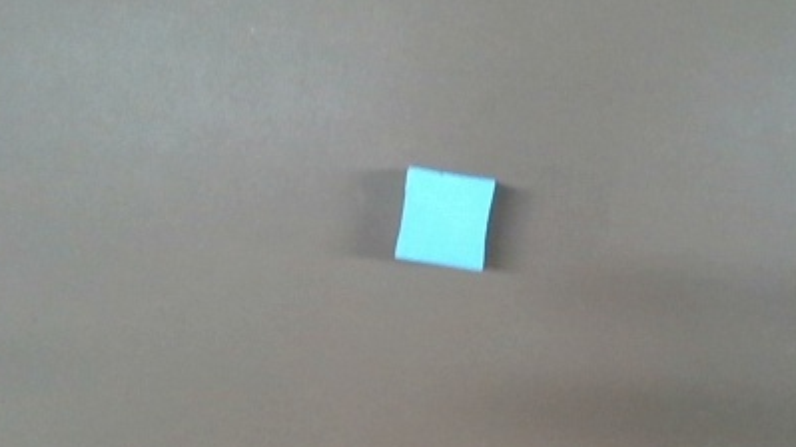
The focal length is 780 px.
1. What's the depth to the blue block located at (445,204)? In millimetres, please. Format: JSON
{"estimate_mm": 512}
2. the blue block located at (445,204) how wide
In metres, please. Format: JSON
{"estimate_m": 0.057}
